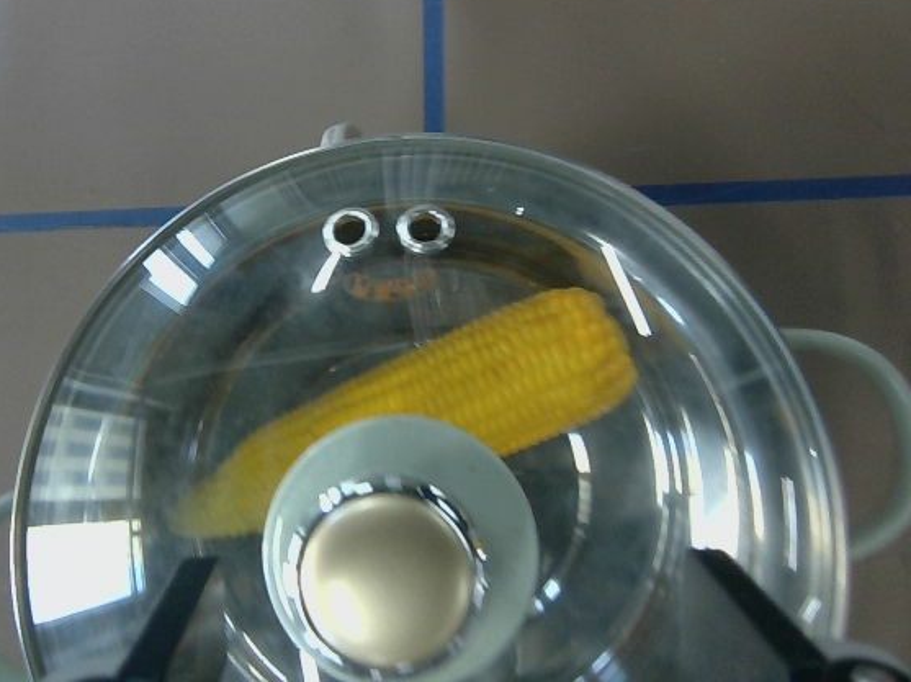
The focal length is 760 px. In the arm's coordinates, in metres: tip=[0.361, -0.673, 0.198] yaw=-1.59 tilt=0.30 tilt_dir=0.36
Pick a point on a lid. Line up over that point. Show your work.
Lid: at (283, 334)
Going straight down, the gripper lands at: (449, 564)
Offset right in the image ~ -0.068 m
Offset up in the image ~ 0.066 m
Image right, in the arm's axes = (cos(yaw), sin(yaw)) = (cos(-1.59), sin(-1.59)) = (-0.019, -1.000)
Image up, in the arm's axes = (-sin(yaw), cos(yaw)) = (1.000, -0.019)
Move = offset right * image right + offset up * image up = -0.068 * (-0.019, -1.000) + 0.066 * (1.000, -0.019) = (0.067, 0.067) m
Target = tip + move = (0.361, -0.673) + (0.067, 0.067) = (0.428, -0.606) m
Distance to move = sqrt(0.067**2 + 0.067**2) = 0.095 m
Lined up to begin with (within 0.02 m)? 0.095 >= 0.02, so no
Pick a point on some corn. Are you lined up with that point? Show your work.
Corn: at (535, 370)
Going straight down, the gripper lands at: (449, 564)
Offset right in the image ~ 0.026 m
Offset up in the image ~ 0.048 m
Image right, in the arm's axes = (cos(yaw), sin(yaw)) = (cos(-1.59), sin(-1.59)) = (-0.019, -1.000)
Image up, in the arm's axes = (-sin(yaw), cos(yaw)) = (1.000, -0.019)
Move = offset right * image right + offset up * image up = 0.026 * (-0.019, -1.000) + 0.048 * (1.000, -0.019) = (0.048, -0.027) m
Target = tip + move = (0.361, -0.673) + (0.048, -0.027) = (0.409, -0.700) m
Distance to move = sqrt(0.048**2 + (-0.027)**2) = 0.055 m
Lined up (within 0.02 m)? 0.055 >= 0.02, so no
